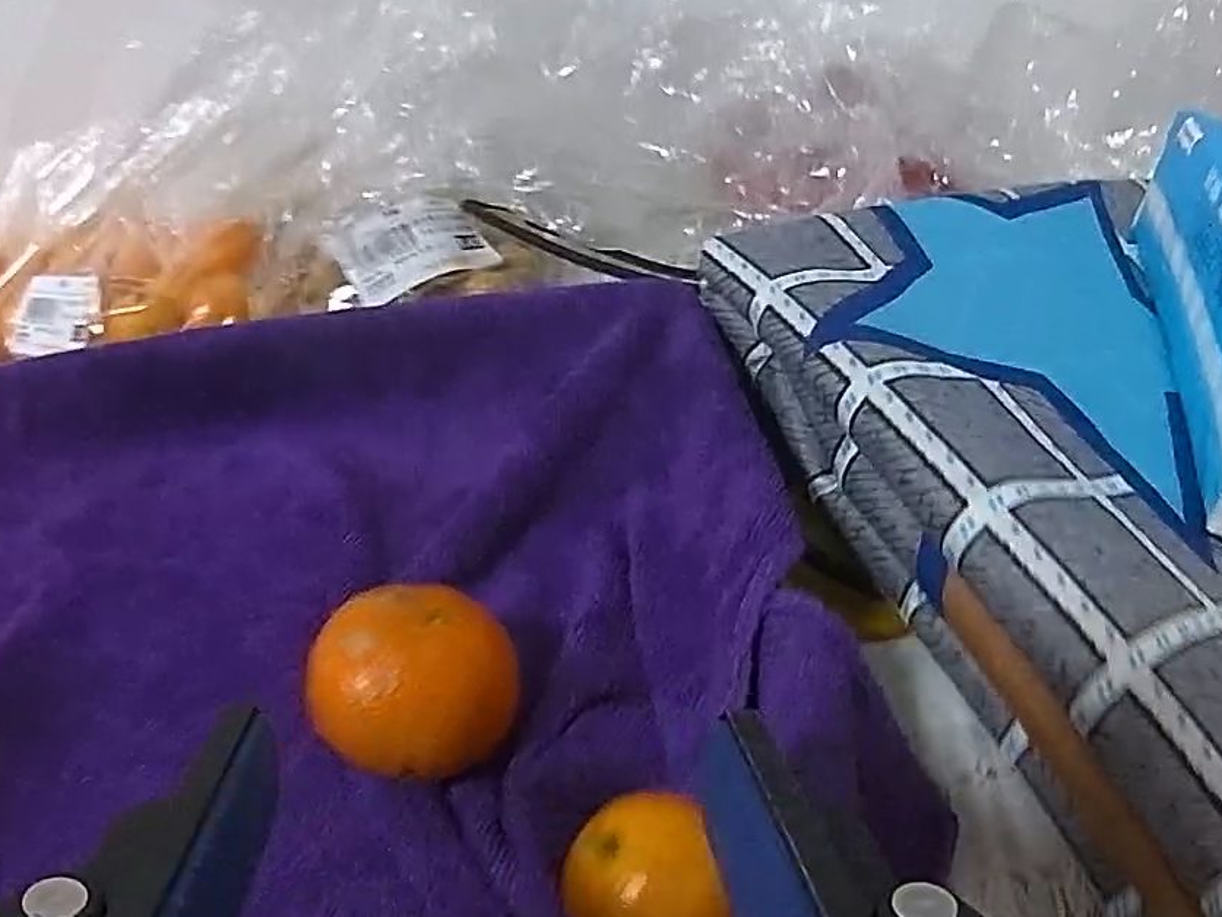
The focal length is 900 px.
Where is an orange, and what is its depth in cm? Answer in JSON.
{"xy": [411, 686], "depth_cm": 16.5}
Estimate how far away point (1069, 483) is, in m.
0.164
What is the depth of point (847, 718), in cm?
14.3
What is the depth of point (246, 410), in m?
0.282
